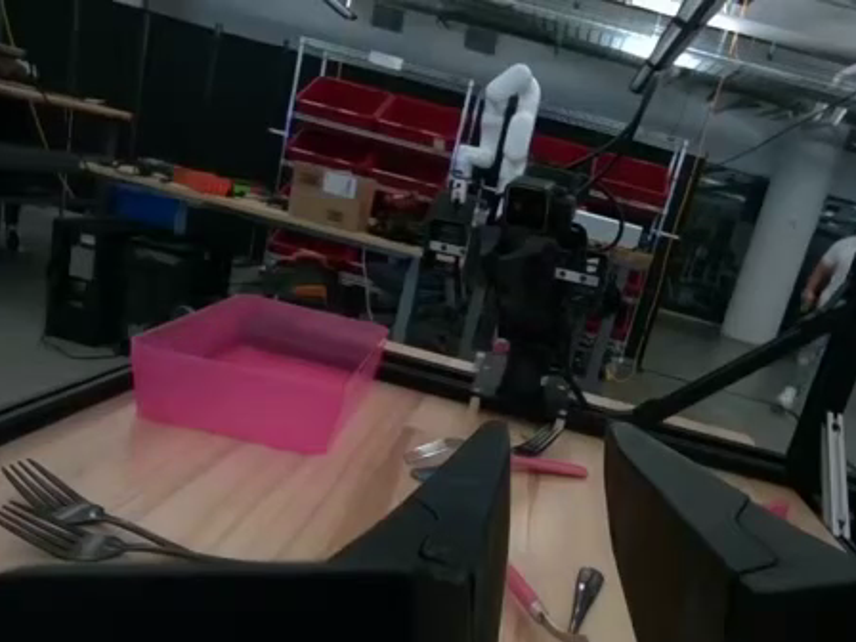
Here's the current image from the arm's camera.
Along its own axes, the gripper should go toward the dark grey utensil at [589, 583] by 4.4 cm to the right and 26.3 cm down.
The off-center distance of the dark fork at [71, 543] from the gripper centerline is 27.3 cm to the left.
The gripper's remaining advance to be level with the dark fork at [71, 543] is 20.3 cm.
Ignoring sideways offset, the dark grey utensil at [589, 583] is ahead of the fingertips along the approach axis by 27.4 cm.
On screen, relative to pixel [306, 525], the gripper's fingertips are higher.
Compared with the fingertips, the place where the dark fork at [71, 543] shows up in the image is lower.
